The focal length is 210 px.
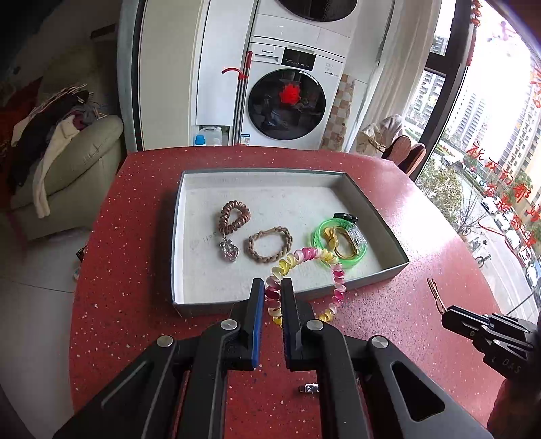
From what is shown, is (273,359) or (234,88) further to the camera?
(234,88)

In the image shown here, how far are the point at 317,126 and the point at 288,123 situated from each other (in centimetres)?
20.6

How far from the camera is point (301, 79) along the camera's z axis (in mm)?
997

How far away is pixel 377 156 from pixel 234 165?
992mm

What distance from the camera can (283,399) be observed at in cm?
14.5

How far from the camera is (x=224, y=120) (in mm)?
1166

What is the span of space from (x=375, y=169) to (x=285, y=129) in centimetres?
91.1

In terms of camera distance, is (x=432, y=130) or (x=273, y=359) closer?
(x=273, y=359)

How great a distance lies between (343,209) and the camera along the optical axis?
1.135 feet

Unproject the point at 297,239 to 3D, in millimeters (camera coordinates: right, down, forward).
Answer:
(32, 11, 277)

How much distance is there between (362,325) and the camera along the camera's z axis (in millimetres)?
210

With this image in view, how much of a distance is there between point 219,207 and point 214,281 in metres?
0.117

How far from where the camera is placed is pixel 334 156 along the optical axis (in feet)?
1.647

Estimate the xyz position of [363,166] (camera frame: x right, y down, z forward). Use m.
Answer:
(0.239, -0.169, 0.497)

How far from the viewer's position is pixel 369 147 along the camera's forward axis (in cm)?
103.2

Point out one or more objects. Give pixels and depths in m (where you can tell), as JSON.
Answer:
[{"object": "silvery charm", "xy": [229, 251], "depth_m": 0.238}, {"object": "tray", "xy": [293, 202], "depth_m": 0.329}, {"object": "tan braided band", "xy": [268, 244]}, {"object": "clear green bangle", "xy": [339, 241]}, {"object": "brown coil tie", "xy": [233, 216]}, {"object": "coil bracelet", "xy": [306, 270]}]

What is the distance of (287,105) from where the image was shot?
1.122 m

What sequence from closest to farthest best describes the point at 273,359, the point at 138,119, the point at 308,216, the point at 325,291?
the point at 273,359 → the point at 325,291 → the point at 308,216 → the point at 138,119
